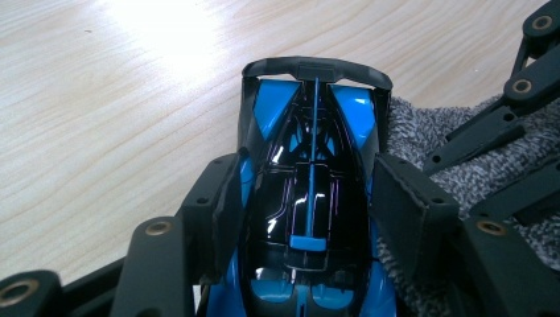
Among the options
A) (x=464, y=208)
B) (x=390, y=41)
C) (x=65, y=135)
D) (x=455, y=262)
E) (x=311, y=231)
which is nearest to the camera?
(x=455, y=262)

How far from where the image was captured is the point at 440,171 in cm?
11.4

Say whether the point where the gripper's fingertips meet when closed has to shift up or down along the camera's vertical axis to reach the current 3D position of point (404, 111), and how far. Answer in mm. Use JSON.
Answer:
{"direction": "up", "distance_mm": 27}

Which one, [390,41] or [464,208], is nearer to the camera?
[464,208]

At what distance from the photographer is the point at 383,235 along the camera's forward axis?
0.086 metres

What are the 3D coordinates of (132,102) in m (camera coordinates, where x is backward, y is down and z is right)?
(-0.163, -0.032, -0.084)

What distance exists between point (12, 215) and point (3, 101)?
0.075 meters

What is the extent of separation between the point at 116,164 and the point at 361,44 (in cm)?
16.9

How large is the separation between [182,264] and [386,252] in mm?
60

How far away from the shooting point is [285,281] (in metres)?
0.081

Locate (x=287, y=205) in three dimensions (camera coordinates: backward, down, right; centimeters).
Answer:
(-8.8, 1.4, 0.2)

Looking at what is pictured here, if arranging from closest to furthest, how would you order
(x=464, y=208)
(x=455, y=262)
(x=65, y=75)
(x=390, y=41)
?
(x=455, y=262) < (x=464, y=208) < (x=65, y=75) < (x=390, y=41)

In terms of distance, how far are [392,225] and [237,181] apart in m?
0.047

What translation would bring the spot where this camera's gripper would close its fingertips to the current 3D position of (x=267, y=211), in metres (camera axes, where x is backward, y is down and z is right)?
(0.025, 0.009, -0.014)

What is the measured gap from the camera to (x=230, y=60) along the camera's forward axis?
184 mm

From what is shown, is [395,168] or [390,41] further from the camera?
[390,41]

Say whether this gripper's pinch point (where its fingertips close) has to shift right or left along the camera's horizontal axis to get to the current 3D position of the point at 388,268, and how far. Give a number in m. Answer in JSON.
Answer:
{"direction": "right", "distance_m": 0.023}

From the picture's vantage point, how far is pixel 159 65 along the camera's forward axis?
0.586 ft

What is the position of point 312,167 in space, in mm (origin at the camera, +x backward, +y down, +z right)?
(-92, 3, 10)

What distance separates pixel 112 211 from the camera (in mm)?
130

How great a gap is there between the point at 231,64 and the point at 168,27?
0.192 feet

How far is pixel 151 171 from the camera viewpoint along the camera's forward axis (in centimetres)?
14.1

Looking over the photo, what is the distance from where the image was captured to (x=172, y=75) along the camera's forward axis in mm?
174

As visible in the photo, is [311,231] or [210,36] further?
[210,36]

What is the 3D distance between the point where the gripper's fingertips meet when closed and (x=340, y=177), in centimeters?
2.3

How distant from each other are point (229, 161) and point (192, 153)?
63 millimetres

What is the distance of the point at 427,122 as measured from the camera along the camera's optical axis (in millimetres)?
128
